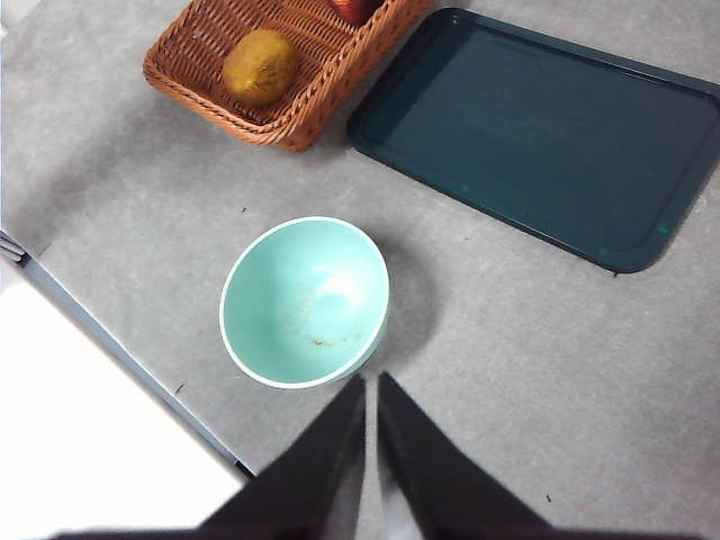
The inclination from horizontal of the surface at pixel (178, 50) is 73°.
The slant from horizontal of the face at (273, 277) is 67°.
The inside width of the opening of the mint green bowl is 11.2 cm.
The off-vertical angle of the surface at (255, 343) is 22°.
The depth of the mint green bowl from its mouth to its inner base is 5.4 cm.
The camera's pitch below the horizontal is 62°.
